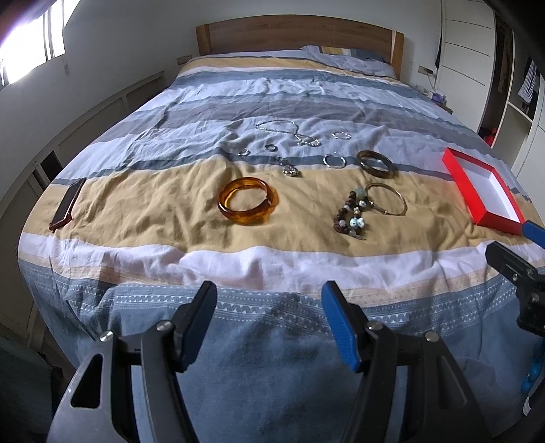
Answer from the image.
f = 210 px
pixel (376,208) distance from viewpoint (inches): 10.1
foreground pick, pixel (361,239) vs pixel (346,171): pixel (361,239)
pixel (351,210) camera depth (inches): 10.0
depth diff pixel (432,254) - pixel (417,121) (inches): -11.0
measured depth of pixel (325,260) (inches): 8.4
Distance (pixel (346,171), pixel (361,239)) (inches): 5.2
